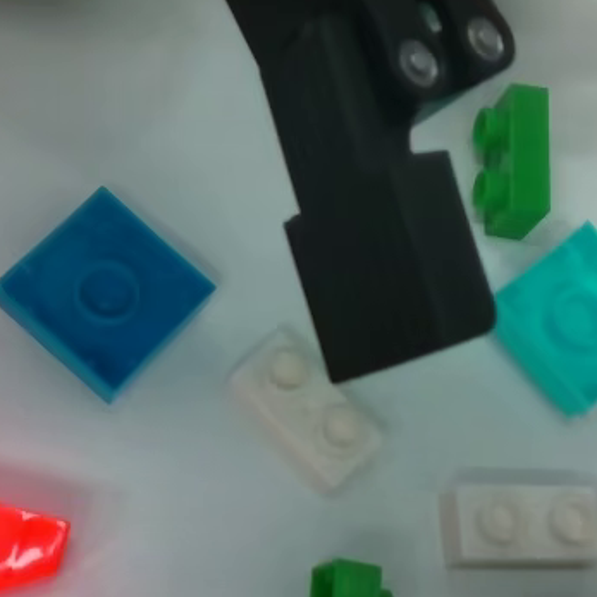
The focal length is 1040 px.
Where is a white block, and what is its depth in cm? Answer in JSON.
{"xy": [281, 382], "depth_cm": 22.2}
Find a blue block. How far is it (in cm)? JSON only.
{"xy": [102, 295], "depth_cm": 20.8}
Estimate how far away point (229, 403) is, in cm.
22.0
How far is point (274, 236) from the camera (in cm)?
23.4
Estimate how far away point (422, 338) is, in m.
0.114
